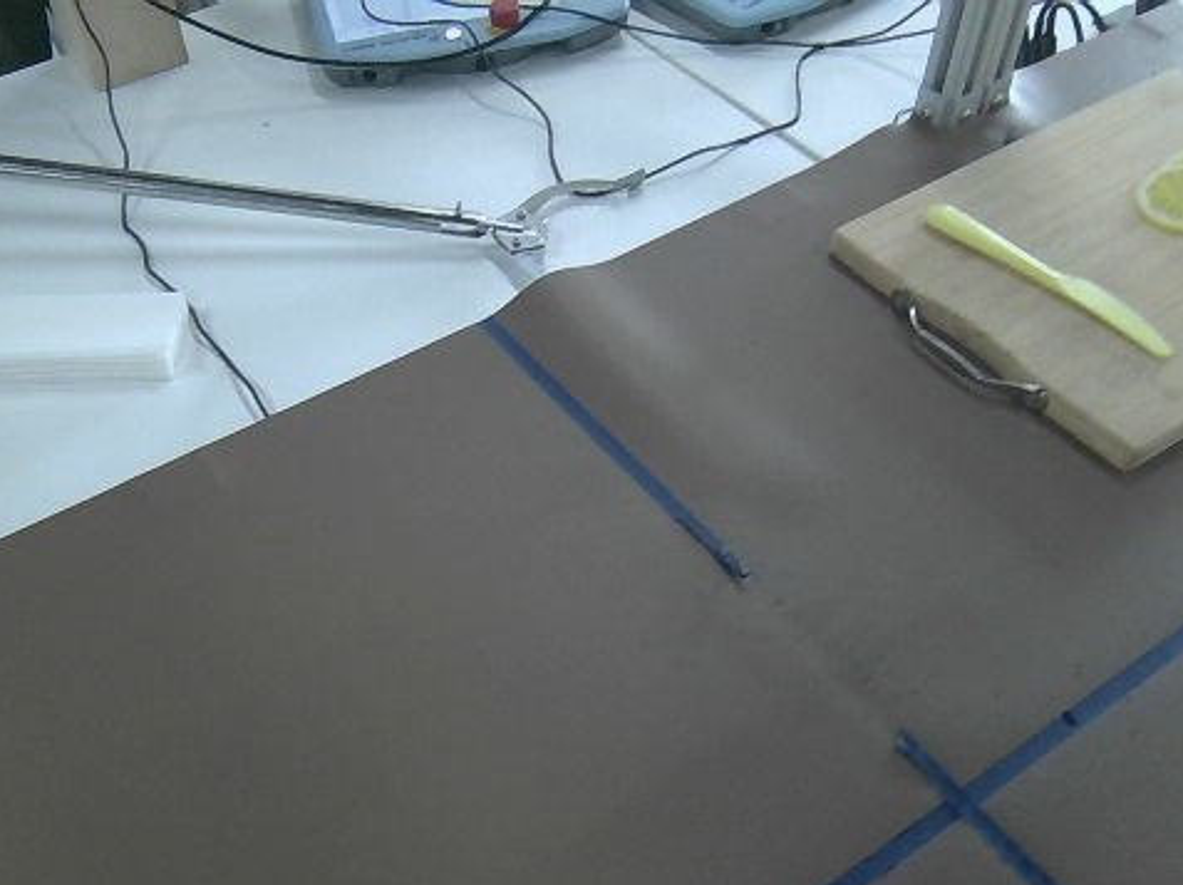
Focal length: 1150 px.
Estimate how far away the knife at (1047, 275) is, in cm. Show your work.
Real span ~ 16.6 cm
Opposite edges: (931, 208), (1169, 345)
Apparent span = sqrt((1169 - 931)**2 + (345 - 208)**2) = 275 px
Distance from the camera = focal length * real span / apparent span = 1150 * 16.6 / 275 = 69.4 cm
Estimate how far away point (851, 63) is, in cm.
106.8
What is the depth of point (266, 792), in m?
0.52
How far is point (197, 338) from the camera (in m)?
0.87
